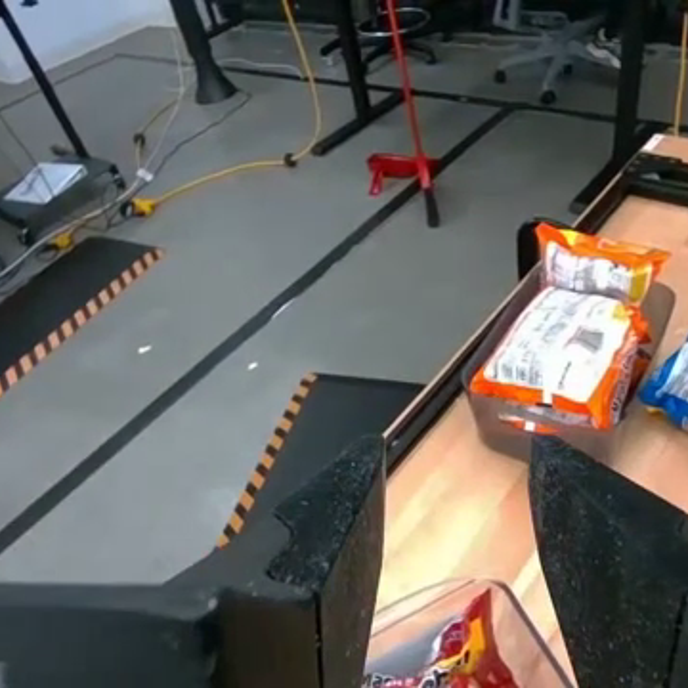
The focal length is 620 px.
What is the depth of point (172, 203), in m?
2.81
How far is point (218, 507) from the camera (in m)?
1.58
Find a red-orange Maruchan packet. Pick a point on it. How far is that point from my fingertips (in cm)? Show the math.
Where the fingertips would meet: at (455, 458), depth: about 11.0 cm
Red-orange Maruchan packet: at (602, 266), depth: about 54.4 cm
Forward = object depth - fingertip depth = 54.4 - 11.0 = 43.4 cm
Right of the fingertips: about 17.1 cm
Down from the fingertips: about -9.3 cm
Total distance = sqrt(forward^2 + right^2 + down^2) = sqrt(43.4^2 + 17.1^2 + (-9.3)^2) = 47.6 cm
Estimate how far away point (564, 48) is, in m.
3.11
